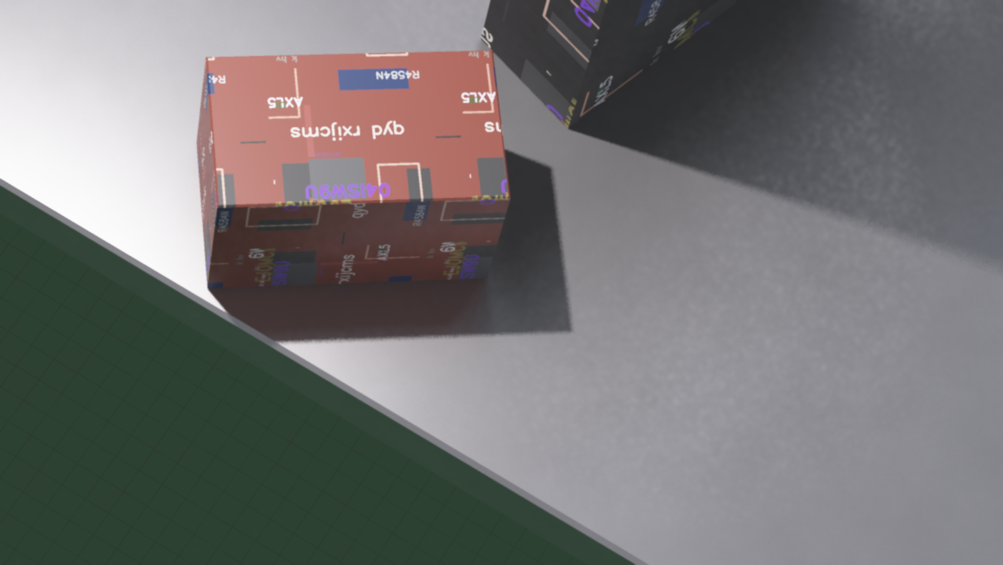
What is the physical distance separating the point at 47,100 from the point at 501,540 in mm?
970

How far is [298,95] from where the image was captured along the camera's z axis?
1.325m

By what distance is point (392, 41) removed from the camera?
142.5cm

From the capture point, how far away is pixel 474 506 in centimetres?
231.7

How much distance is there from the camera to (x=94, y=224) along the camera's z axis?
1.368m

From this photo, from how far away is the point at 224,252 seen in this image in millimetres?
1334

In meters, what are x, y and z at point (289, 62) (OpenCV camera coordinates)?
(-0.084, -0.087, 1.331)

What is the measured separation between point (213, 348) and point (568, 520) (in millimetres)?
1032

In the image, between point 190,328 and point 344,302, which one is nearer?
point 344,302

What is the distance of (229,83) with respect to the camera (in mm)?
1323

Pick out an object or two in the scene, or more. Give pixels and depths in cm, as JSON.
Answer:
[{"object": "box", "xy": [350, 168], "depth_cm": 131.4}]

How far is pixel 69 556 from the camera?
7.422 ft

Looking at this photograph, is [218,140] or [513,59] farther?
[513,59]

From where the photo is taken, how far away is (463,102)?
52.49 inches

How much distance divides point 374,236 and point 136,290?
0.112 meters

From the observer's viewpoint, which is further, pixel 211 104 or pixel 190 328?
pixel 190 328

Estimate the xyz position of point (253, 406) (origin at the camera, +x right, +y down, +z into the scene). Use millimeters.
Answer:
(-172, 86, 2329)

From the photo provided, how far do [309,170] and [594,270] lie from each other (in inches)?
5.63
